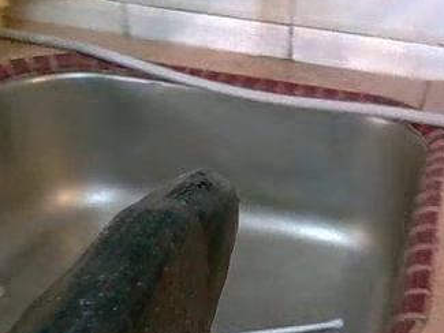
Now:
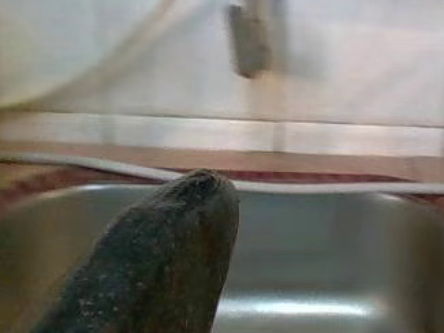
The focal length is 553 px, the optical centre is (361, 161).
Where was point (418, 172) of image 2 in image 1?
[426, 99]
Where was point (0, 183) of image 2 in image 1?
[1, 61]
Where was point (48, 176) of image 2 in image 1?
[47, 59]
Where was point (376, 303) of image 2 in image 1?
[363, 235]
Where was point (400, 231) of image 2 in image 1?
[388, 161]
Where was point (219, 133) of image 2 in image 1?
[228, 32]
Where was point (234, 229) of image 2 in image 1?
on the gripper
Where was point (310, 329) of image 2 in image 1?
[290, 250]
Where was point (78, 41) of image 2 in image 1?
out of view
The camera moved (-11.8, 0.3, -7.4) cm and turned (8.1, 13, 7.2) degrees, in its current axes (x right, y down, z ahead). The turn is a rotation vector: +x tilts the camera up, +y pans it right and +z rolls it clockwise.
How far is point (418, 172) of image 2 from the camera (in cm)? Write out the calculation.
In image 1: (426, 99)
Lens distortion: small
With the camera's turn undone = (426, 99) rotated by (-8.1, -13, -7.2) degrees = (297, 178)
Parallax in x = 297 - 418 = -121 px
Pixels from centre = 297 - 361 = -64 px
Depth = (focal length * move right - pixels from centre * move ahead) / parallax = (553 * (-11.8) - (-64) * (-7.4)) / (-121) = (-6525.4 - 473.6) / (-121) = -6999 / (-121) = 57.8 cm
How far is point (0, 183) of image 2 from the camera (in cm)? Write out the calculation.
In image 1: (1, 61)
Lens distortion: small
With the camera's turn undone = (1, 61) rotated by (-8.1, -13, -7.2) degrees = (-214, 192)
Parallax in x = -214 - 0 = -214 px
Pixels from centre = -214 - 361 = -575 px
Depth = (focal length * move right - pixels from centre * move ahead) / parallax = (553 * (-11.8) - (-575) * (-7.4)) / (-214) = (-6525.4 - 4255) / (-214) = -10780.4 / (-214) = 50.4 cm
